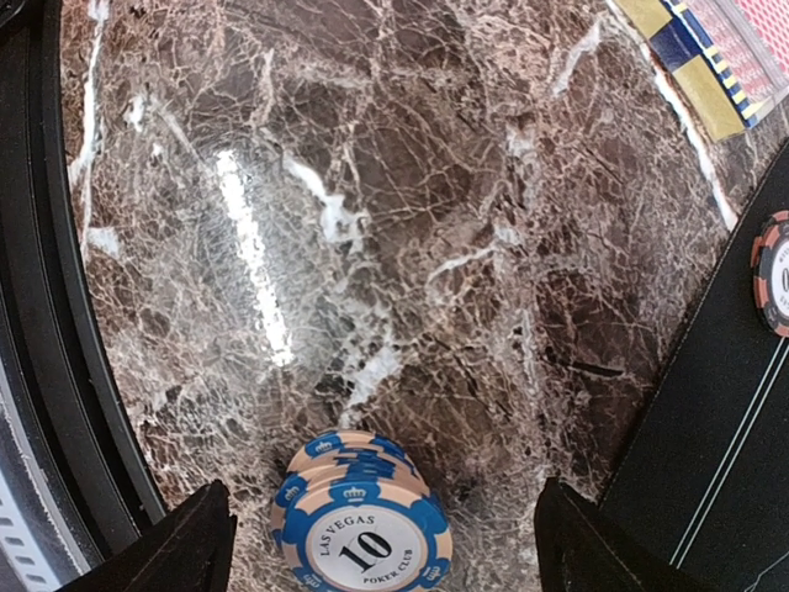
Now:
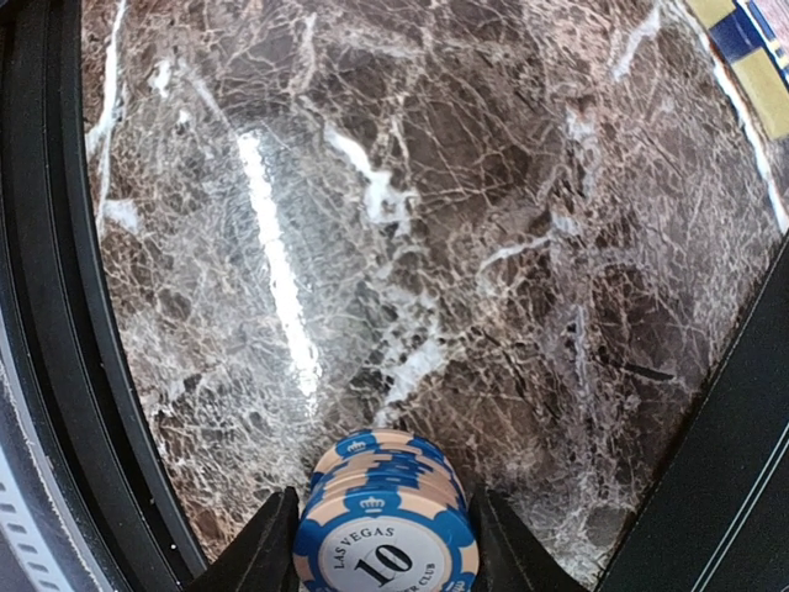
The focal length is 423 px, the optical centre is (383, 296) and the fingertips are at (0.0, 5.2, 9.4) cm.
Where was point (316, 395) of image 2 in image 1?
[285, 401]
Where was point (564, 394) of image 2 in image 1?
[514, 392]
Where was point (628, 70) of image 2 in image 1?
[567, 86]
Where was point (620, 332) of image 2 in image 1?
[566, 332]
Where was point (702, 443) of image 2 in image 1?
[657, 434]
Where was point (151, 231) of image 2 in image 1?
[131, 256]
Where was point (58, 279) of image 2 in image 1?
[47, 301]
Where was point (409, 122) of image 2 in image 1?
[359, 148]
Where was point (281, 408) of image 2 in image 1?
[254, 414]
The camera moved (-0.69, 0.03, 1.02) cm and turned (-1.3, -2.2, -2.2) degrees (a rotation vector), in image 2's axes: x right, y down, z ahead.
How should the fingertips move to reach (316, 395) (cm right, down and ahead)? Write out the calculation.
Match in image 1: (285, 401)
Lens distortion: too large to triangulate
Depth by eye ≈ 10.5 cm
Right of the camera = (x - centre x) * depth / focal length = (316 - 383) * 10.5 / 423 = -1.7 cm
Down from the camera = (y - centre y) * depth / focal length = (395 - 296) * 10.5 / 423 = 2.5 cm
Offset = (right, down, depth) - fingertips = (-1.7, 2.5, 10.5) - (0.0, 5.2, 9.4) = (-1.7, -2.7, 1.1) cm
If I closed now, would that point be between the fingertips? no
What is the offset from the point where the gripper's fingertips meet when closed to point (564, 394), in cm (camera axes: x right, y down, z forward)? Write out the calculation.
Match in image 1: (514, 392)
Lens distortion: too large to triangulate
Depth by eye ≈ 9.9 cm
Right of the camera ≈ 4.6 cm
Down from the camera ≈ 2.5 cm
Offset = (right, down, depth) - fingertips = (4.6, 2.5, 9.9) - (0.0, 5.2, 9.4) = (4.6, -2.7, 0.5) cm
If I closed now, would that point be between the fingertips? no
